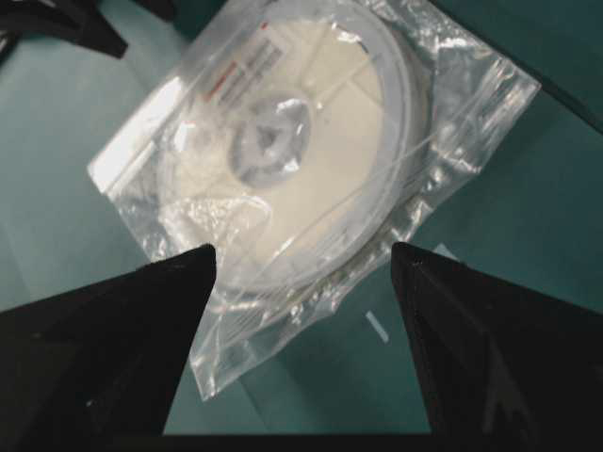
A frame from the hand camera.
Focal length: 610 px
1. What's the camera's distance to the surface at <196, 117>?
Roughly 394 mm from the viewpoint.
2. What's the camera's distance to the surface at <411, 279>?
Roughly 130 mm from the viewpoint.
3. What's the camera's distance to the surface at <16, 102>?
Roughly 528 mm from the viewpoint.
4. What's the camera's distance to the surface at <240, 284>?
Roughly 345 mm from the viewpoint.
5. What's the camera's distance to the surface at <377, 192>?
Roughly 307 mm from the viewpoint.
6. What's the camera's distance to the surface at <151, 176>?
Roughly 408 mm from the viewpoint.
